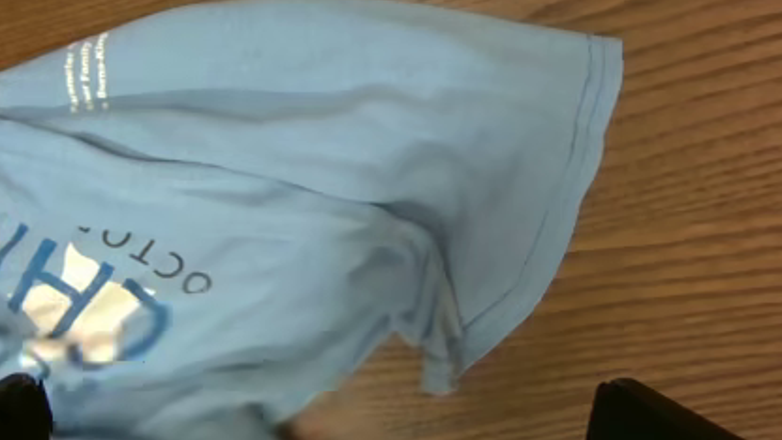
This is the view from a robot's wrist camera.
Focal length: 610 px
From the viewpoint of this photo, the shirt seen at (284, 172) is 12.0 inches away.
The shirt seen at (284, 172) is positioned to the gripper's left.
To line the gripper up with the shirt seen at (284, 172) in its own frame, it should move 0.7 inches left and 1.9 inches down.
